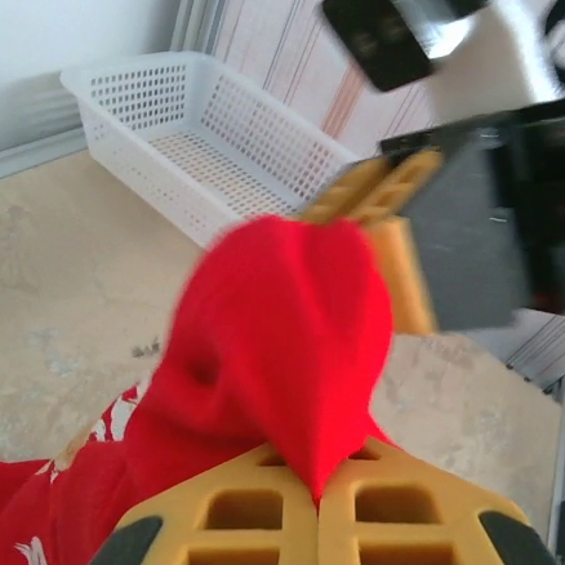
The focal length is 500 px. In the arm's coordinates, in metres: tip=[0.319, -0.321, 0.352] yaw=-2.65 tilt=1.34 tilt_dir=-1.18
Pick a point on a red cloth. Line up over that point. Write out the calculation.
Red cloth: at (279, 345)
Going straight down, the gripper lands at: (316, 453)
Gap right in the image ≈ -0.013 m
Gap up in the image ≈ 0.009 m
Image right, in the arm's axes = (cos(yaw), sin(yaw)) = (cos(-2.65), sin(-2.65)) = (-0.882, -0.472)
Image up, in the arm's axes = (-sin(yaw), cos(yaw)) = (0.472, -0.882)
Move = gap right × image right + gap up × image up = -0.013 × (-0.882, -0.472) + 0.009 × (0.472, -0.882) = (0.016, -0.002) m
Goal = tip + move = (0.319, -0.321) + (0.016, -0.002) = (0.335, -0.323) m
Distance to move = √(0.016² + (-0.002)²) = 0.016 m
Lined up before moving (within 0.02 m)? 0.016 < 0.02, so yes
